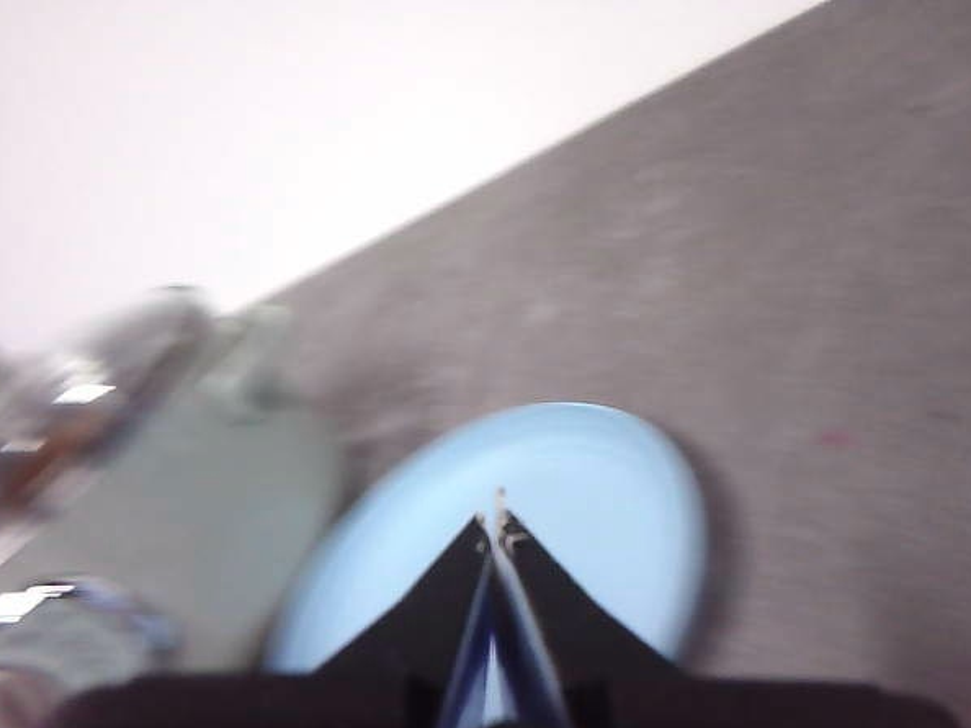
Q: How far in front of the tool tip does the plate at (x=589, y=507) sit along the gripper's pointing direction, ignoring sideways offset, in inches? Reply in plain English.
A: In the gripper's forward direction, the gap from the tips to the plate at (x=589, y=507) measures 6.5 inches.
